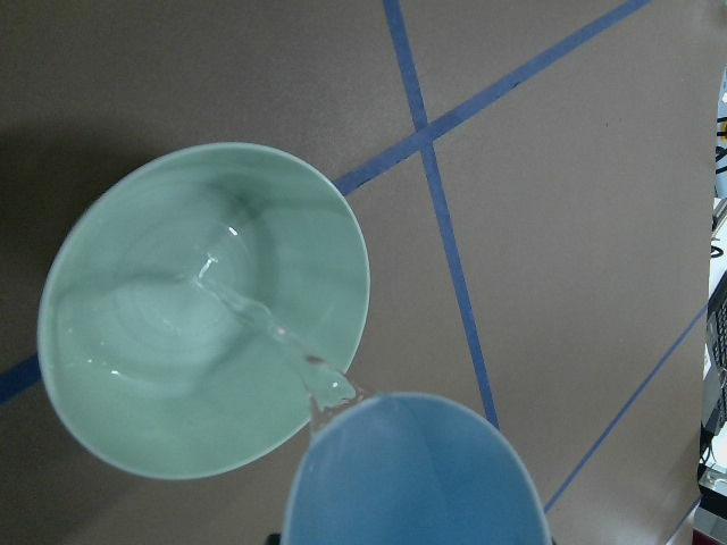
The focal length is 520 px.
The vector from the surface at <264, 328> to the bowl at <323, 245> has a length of 5 centimetres.
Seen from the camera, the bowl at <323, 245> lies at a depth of 22 centimetres.
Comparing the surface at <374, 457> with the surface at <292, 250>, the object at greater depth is the surface at <292, 250>.
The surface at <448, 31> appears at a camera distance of 28 centimetres.
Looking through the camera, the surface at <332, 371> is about 22 centimetres away.
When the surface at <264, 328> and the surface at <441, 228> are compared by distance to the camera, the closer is the surface at <264, 328>.
